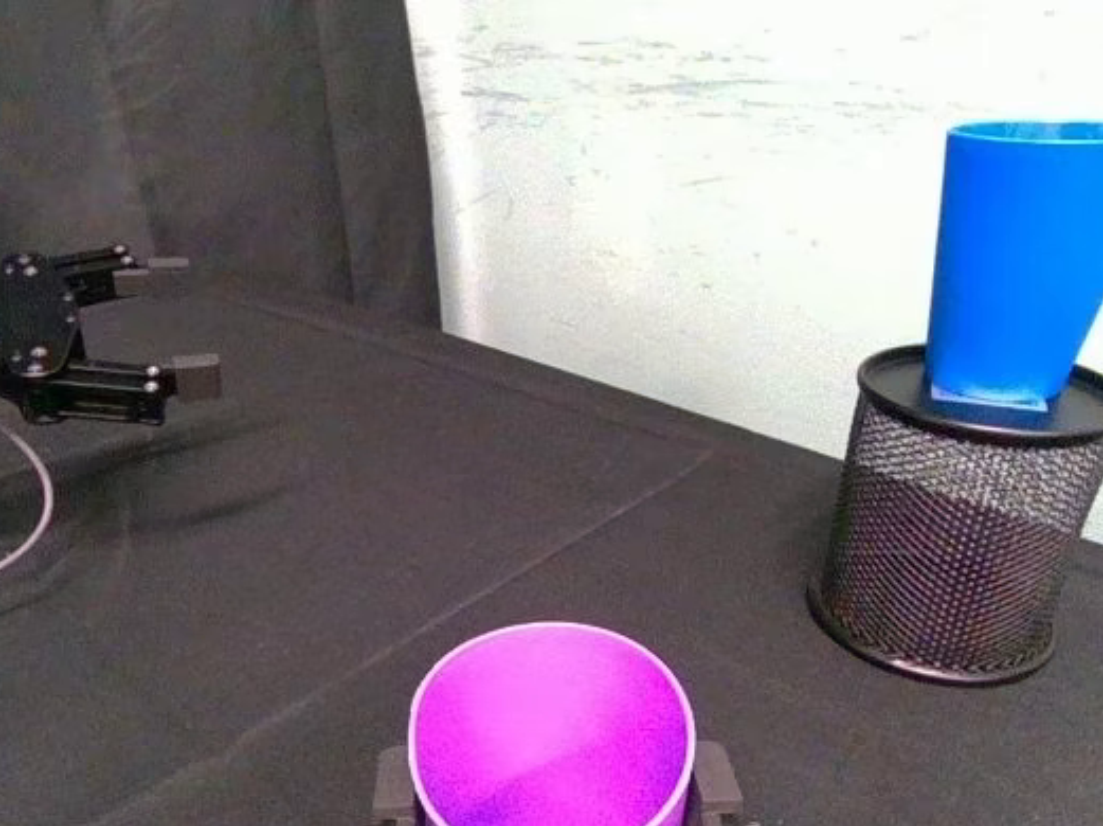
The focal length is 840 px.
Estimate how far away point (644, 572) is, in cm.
36.5
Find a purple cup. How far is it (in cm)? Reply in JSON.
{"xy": [551, 729], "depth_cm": 17.5}
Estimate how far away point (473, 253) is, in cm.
102.9
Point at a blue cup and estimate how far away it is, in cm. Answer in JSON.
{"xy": [1046, 202], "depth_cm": 24.1}
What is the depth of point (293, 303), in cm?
75.3
